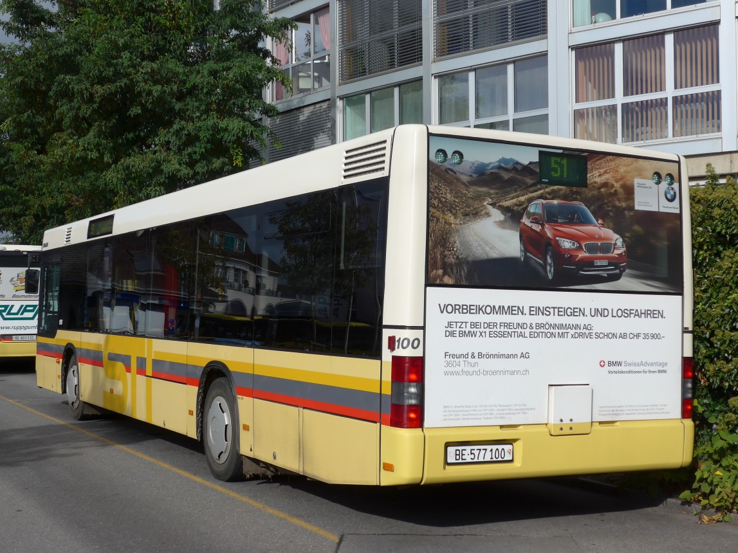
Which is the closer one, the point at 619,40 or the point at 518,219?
the point at 518,219

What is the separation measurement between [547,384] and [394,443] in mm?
1307

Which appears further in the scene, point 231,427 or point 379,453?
point 231,427

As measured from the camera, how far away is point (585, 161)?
7251 millimetres

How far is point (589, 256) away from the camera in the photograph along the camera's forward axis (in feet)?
23.4

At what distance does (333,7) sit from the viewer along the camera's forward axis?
26.7 m

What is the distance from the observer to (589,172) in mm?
7263

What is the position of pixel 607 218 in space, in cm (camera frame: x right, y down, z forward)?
(181, -44, 725)

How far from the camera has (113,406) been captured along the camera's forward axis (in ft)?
40.0

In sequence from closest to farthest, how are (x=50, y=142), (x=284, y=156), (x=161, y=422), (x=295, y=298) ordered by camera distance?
(x=295, y=298)
(x=161, y=422)
(x=50, y=142)
(x=284, y=156)

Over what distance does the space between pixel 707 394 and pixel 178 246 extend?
5575mm

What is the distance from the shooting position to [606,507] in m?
8.06

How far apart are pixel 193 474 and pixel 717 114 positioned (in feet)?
43.6

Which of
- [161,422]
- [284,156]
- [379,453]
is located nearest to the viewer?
[379,453]

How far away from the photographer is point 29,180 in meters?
32.4

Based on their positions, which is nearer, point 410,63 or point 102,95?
point 102,95

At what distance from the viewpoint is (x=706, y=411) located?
26.5ft

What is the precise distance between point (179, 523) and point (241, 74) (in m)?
15.4

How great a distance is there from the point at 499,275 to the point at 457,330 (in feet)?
1.70

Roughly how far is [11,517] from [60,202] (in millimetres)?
20263

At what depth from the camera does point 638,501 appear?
821cm

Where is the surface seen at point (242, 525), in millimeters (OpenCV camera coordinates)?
(-958, 1888, 7228)

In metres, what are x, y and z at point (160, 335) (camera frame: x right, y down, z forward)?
(-2.32, 0.66, 10.60)
